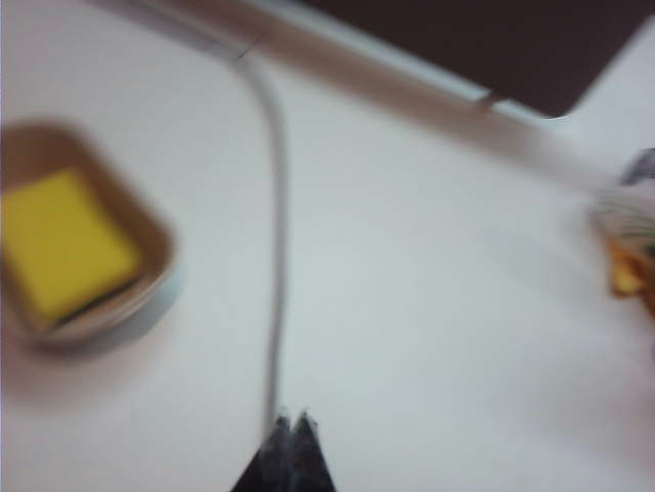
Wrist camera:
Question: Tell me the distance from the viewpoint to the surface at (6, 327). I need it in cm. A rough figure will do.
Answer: 33 cm

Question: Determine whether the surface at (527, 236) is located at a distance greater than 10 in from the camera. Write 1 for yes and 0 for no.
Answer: 1

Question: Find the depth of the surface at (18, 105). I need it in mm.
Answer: 446 mm

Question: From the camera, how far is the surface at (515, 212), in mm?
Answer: 517 mm

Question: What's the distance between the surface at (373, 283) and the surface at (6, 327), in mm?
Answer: 280 mm

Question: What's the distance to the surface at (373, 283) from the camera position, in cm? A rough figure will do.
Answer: 42 cm

